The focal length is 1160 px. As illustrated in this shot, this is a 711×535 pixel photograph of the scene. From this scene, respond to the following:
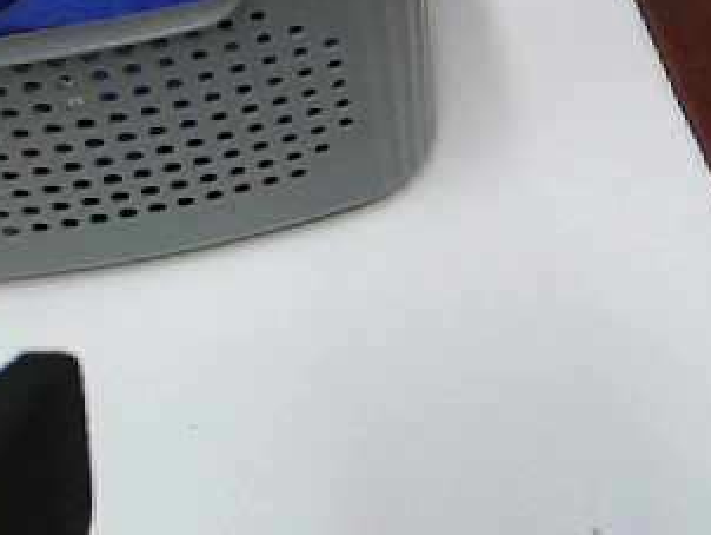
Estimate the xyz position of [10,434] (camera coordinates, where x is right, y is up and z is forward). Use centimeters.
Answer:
(-2.9, -1.4, 10.3)

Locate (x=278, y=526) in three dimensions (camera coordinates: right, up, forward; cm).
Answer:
(-2.4, -8.2, 39.0)

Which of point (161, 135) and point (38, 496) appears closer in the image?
point (38, 496)

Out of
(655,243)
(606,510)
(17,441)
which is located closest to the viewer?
(17,441)

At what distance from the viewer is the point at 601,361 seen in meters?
0.407

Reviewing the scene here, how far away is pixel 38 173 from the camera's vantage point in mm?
397

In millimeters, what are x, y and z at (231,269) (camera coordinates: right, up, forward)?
(-47, -1, 448)

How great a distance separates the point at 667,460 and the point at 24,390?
0.311 meters

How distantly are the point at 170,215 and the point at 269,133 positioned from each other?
0.176 ft

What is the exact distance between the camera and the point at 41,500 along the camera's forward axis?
0.111 meters

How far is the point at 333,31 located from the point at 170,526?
0.553ft

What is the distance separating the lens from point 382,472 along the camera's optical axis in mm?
395

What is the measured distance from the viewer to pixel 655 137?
459mm

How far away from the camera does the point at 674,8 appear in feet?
1.632

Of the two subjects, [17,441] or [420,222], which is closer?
[17,441]

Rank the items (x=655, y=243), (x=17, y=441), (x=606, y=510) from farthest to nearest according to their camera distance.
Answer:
(x=655, y=243) → (x=606, y=510) → (x=17, y=441)

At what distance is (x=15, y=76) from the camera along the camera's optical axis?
353 millimetres

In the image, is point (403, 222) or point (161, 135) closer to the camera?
point (161, 135)

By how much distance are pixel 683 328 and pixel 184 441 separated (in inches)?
6.99

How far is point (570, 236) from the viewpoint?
0.438 meters

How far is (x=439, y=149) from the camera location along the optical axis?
1.537ft

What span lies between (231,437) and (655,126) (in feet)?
0.675

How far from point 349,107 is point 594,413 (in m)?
0.133
